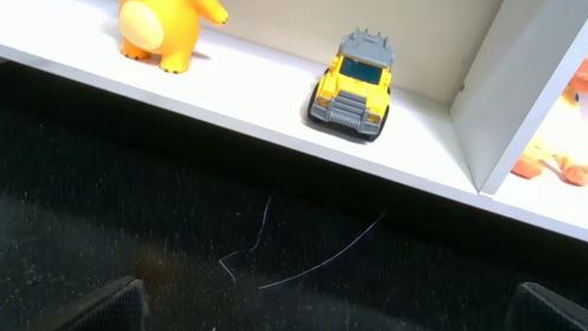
### More than 0.02 m wide: is that true of the yellow truck seen at (356, 85)? Yes or no?
yes

### Of the two, the divider seen at (535, 76) and the orange-yellow duck seen at (161, 19), which is closest to the camera?
the divider

### What's the straight distance from the orange-yellow duck seen at (161, 19) over to the yellow truck seen at (356, 85), in m? A rough figure will do.
~0.17 m

### What's the depth to the yellow truck seen at (356, 85), in m? A rough figure will do.
~0.29 m

